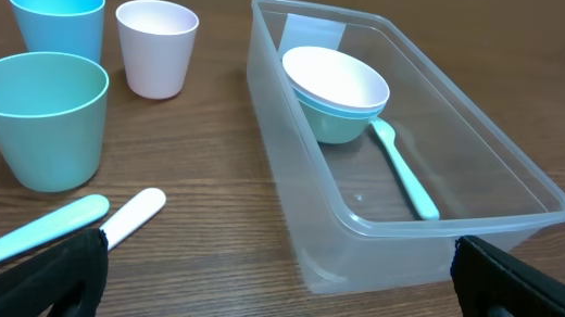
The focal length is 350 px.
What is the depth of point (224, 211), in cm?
28.8
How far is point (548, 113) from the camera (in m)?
0.610
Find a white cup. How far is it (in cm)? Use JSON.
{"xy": [157, 23], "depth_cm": 37.1}
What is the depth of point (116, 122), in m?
0.335
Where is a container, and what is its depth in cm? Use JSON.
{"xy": [366, 248], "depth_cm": 19.7}
